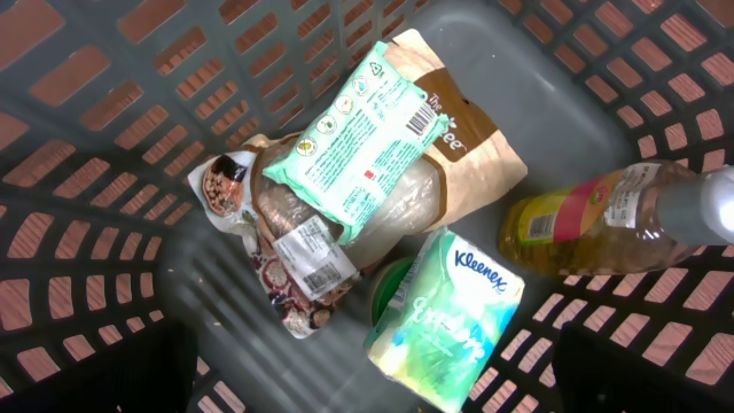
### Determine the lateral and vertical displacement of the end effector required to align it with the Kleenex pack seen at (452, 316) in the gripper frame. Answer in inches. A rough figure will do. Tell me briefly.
Go 2 in right and 2 in down.

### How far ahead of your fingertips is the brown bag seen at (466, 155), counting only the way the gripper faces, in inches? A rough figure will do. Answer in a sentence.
Along the gripper's pointing direction, the brown bag seen at (466, 155) lies ahead of the fingertips by 8 in.

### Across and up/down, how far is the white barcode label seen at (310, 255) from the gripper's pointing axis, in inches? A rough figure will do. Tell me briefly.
You'd move 2 in left and 3 in down.

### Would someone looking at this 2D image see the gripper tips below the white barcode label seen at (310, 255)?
Yes.

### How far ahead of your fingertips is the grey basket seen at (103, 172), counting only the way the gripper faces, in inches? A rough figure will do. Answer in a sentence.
Along the gripper's pointing direction, the grey basket seen at (103, 172) lies ahead of the fingertips by 4 in.

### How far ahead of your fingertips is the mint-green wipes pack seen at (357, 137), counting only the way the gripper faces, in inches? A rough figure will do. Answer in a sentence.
Along the gripper's pointing direction, the mint-green wipes pack seen at (357, 137) lies ahead of the fingertips by 7 in.

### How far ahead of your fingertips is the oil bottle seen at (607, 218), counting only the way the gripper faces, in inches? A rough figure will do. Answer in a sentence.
Along the gripper's pointing direction, the oil bottle seen at (607, 218) lies ahead of the fingertips by 4 in.

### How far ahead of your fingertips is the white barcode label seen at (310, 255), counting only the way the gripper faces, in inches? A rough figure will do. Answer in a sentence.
Along the gripper's pointing direction, the white barcode label seen at (310, 255) lies ahead of the fingertips by 6 in.

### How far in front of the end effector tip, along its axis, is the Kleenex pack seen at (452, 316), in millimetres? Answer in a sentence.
The approach-axis offset between the TCP and the Kleenex pack seen at (452, 316) is 65 mm.

